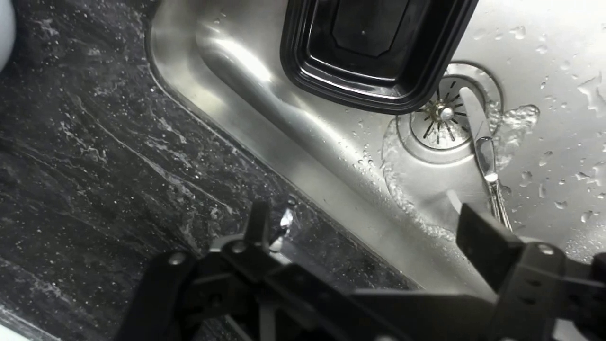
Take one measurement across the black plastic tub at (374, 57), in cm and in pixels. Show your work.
Real size: about 15.4 cm
Edge pixels: (280, 57), (451, 57)
Apparent size = 451 - 280 = 171 px
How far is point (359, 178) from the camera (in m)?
0.41
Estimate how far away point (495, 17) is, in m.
0.34
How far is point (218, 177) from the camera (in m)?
0.26
